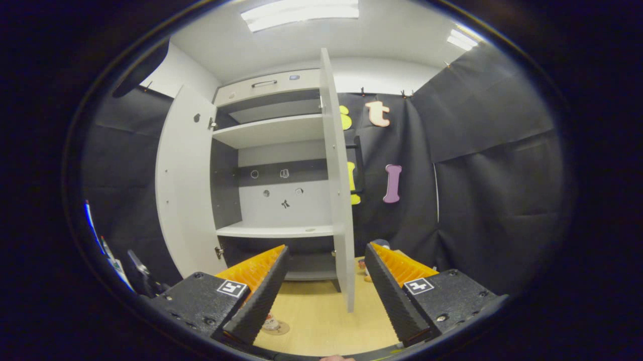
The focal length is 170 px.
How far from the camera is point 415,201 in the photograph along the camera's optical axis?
1.05 meters

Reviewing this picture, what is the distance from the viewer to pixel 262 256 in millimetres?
119

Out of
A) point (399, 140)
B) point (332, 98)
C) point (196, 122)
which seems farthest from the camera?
point (399, 140)

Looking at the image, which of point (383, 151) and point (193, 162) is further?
point (383, 151)

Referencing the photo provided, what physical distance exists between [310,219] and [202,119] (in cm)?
75.3

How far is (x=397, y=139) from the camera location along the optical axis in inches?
42.06

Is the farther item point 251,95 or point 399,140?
point 399,140

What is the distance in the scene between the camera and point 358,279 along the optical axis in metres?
0.74

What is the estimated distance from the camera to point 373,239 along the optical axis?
1096 mm

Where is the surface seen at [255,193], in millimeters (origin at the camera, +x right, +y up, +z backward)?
(-369, -60, -840)

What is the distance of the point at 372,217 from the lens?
108.7 cm

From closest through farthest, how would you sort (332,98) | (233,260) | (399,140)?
(332,98) < (233,260) < (399,140)

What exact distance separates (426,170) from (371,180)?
1.462ft

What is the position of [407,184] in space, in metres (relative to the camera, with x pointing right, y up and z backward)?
(0.625, -0.003, -1.062)

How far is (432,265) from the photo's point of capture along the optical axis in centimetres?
96.1

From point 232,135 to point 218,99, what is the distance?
222 millimetres

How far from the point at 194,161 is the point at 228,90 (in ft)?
1.32

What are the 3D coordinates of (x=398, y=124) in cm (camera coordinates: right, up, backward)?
(59.2, 52.7, -107.0)

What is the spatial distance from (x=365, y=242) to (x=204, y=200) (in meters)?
1.07

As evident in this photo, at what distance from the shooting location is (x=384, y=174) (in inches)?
42.36

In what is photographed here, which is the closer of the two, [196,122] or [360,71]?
[196,122]

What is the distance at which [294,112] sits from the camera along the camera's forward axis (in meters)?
0.76

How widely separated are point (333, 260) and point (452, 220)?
2.848 feet
